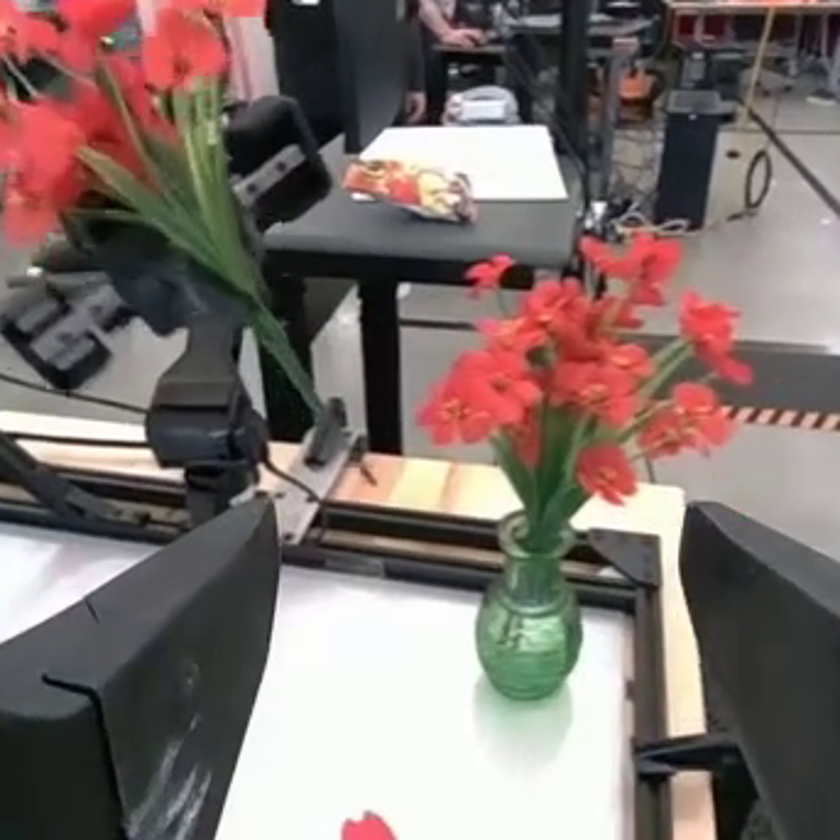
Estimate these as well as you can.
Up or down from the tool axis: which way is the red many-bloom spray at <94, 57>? up
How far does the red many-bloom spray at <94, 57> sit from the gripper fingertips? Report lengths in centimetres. 26 cm
